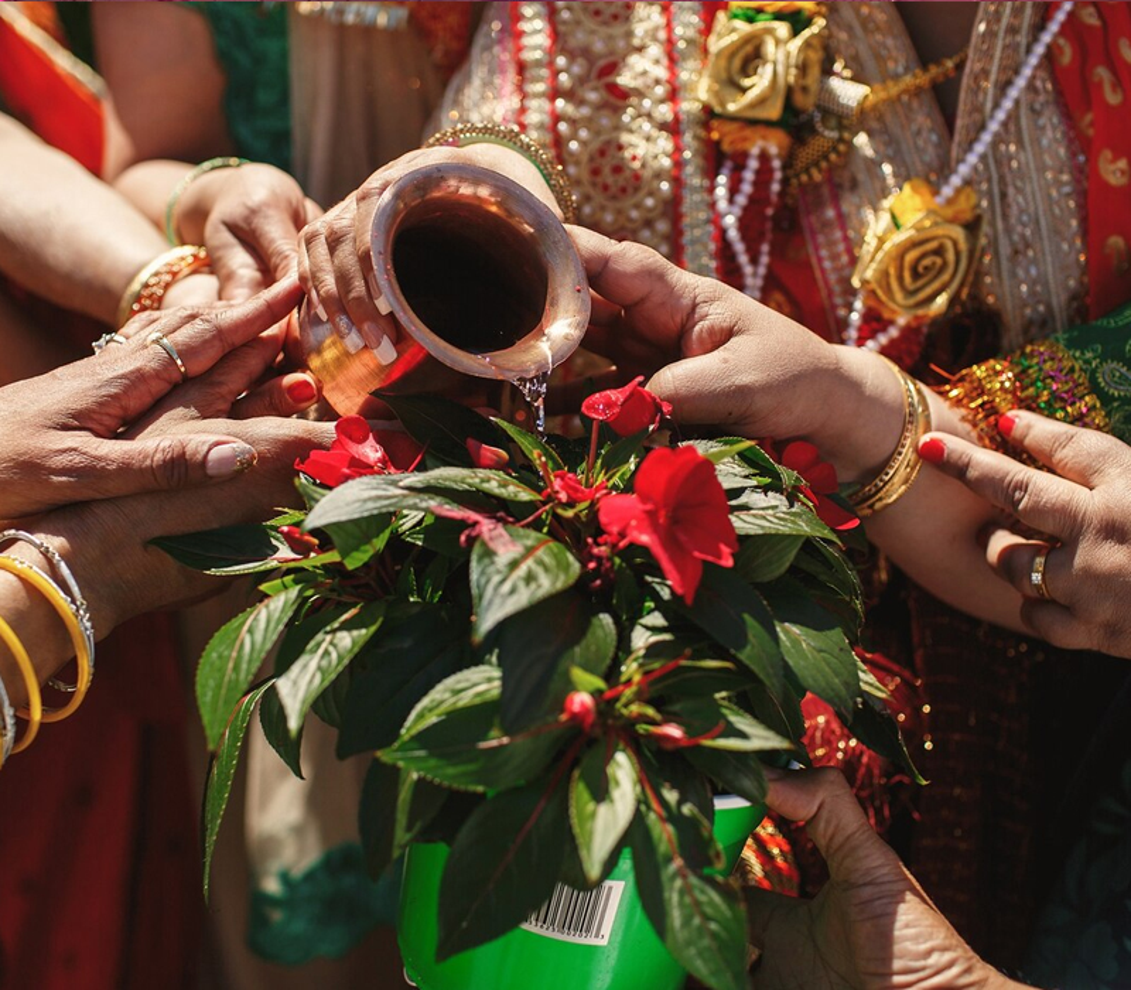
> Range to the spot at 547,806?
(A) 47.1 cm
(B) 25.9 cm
(A) 47.1 cm
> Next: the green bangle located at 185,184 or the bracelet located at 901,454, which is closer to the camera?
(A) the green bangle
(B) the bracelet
(B) the bracelet
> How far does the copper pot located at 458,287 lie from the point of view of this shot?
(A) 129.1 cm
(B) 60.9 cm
(B) 60.9 cm
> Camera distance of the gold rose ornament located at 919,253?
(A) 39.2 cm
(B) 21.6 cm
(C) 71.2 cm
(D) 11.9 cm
(C) 71.2 cm
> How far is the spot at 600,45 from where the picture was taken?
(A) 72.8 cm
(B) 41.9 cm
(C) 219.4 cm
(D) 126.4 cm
(A) 72.8 cm
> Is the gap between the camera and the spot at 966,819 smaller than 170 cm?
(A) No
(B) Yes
(B) Yes
